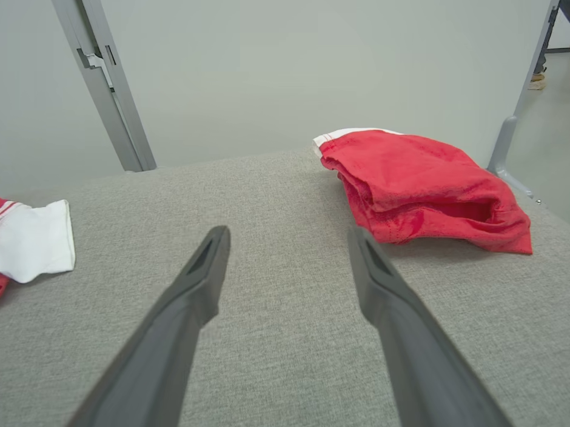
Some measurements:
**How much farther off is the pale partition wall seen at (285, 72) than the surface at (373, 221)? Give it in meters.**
roughly 0.416 m

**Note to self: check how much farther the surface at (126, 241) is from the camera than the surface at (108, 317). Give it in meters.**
roughly 0.062 m

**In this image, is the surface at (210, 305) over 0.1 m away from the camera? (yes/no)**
no

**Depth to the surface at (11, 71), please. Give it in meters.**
roughly 0.538 m

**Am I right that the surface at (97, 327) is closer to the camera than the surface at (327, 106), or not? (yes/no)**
yes

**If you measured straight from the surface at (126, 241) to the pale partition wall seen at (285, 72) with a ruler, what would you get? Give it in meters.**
roughly 0.516 m

